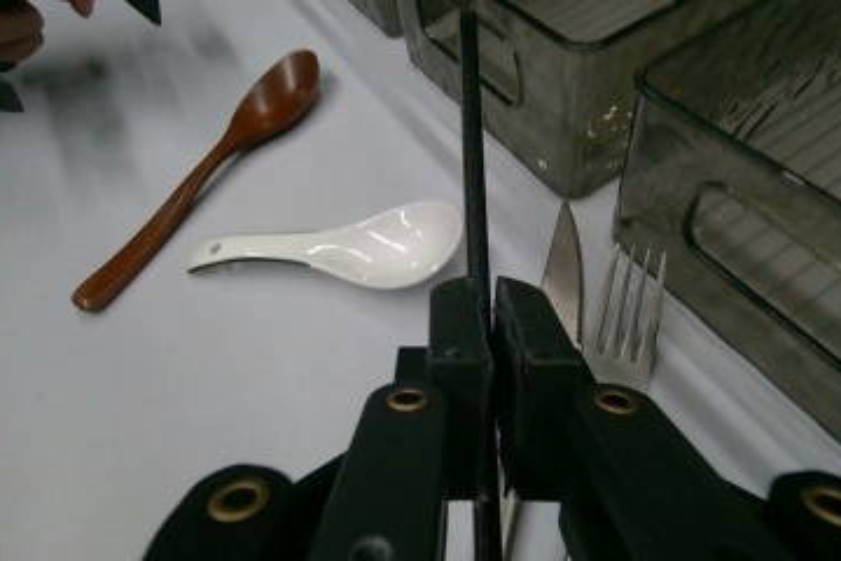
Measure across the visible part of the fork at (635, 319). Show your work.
True size: about 2.1 cm
Edges: (597, 313), (657, 323)
Apparent size = sqrt((657 - 597)^2 + (323 - 313)^2) = 61 px
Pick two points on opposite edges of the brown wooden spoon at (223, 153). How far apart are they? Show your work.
True size: about 17.8 cm
Edges: (74, 303), (317, 60)
Apparent size = sqrt((317 - 74)^2 + (303 - 60)^2) = 344 px
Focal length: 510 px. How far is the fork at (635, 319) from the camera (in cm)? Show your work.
Depth = focal length * true size / apparent size = 510 * 2.1 / 61 = 17.6 cm
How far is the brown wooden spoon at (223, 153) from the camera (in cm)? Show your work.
Depth = focal length * true size / apparent size = 510 * 17.8 / 344 = 26.4 cm
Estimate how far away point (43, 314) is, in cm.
24.2
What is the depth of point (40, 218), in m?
0.282
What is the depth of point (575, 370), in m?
0.072
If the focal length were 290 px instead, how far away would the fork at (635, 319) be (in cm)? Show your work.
Depth = focal length * true size / apparent size = 290 * 2.1 / 61 = 10.0 cm
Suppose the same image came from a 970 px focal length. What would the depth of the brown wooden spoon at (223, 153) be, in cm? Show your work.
Depth = focal length * true size / apparent size = 970 * 17.8 / 344 = 50.2 cm
